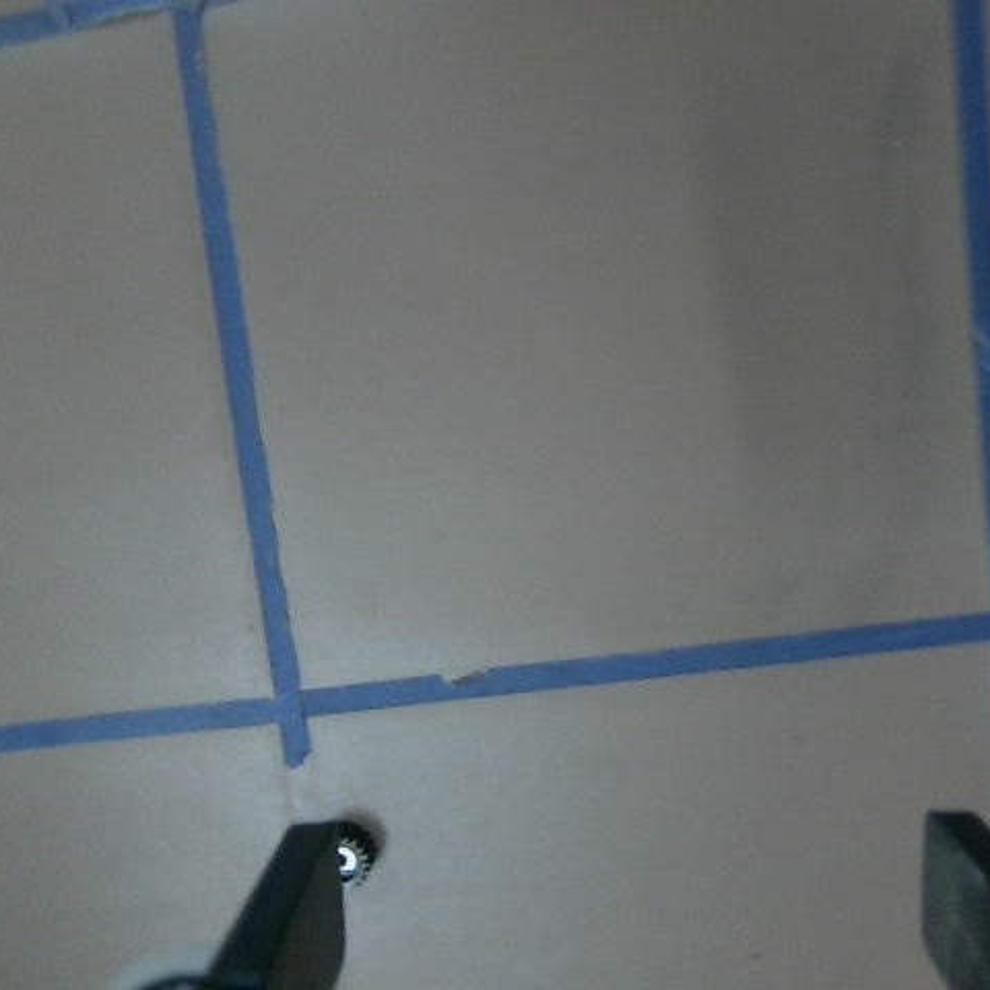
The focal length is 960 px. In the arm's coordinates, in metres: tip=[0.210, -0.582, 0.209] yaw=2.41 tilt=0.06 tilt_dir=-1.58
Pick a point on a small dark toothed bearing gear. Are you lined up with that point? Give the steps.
Small dark toothed bearing gear: at (355, 844)
Going straight down, the gripper lands at: (611, 614)
Offset right in the image ≈ -0.102 m
Offset up in the image ≈ -0.090 m
Image right, in the arm's axes = (cos(yaw), sin(yaw)) = (cos(2.41), sin(2.41)) = (-0.744, 0.668)
Image up, in the arm's axes = (-sin(yaw), cos(yaw)) = (-0.668, -0.744)
Move = offset right * image right + offset up * image up = -0.102 * (-0.744, 0.668) + (-0.090) * (-0.668, -0.744) = (0.136, -0.001) m
Target = tip + move = (0.210, -0.582) + (0.136, -0.001) = (0.346, -0.583) m
Distance to move = sqrt(0.136^2 + (-0.001)^2) = 0.136 m
Lined up (within 0.02 m)? 0.136 >= 0.02, so no
